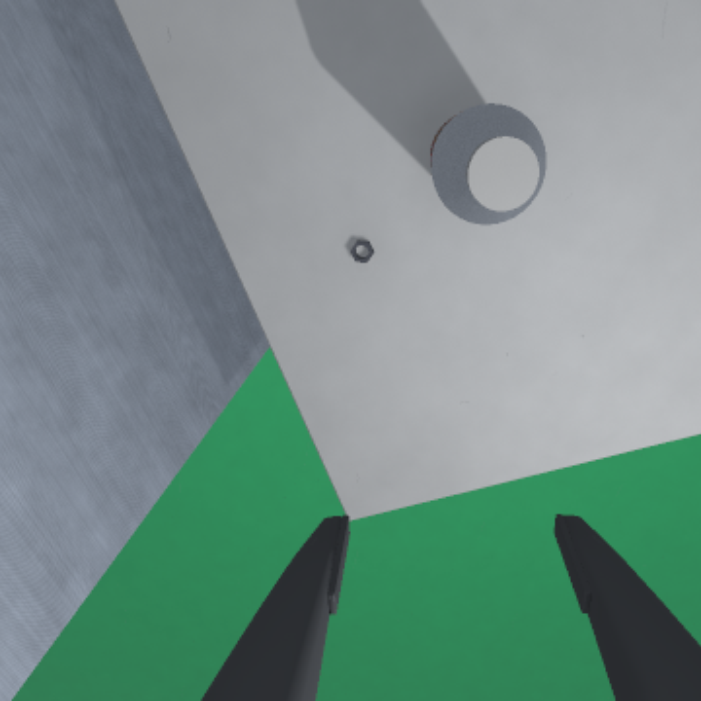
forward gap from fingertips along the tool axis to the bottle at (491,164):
108 millimetres
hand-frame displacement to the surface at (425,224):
Left 3 millimetres; up 43 millimetres; forward 299 millimetres
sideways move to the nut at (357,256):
Left 58 millimetres
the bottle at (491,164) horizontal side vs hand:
Right
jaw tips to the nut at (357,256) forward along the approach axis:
295 millimetres
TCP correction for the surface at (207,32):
Left 156 millimetres; up 175 millimetres
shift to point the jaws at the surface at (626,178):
Right 149 millimetres; up 78 millimetres
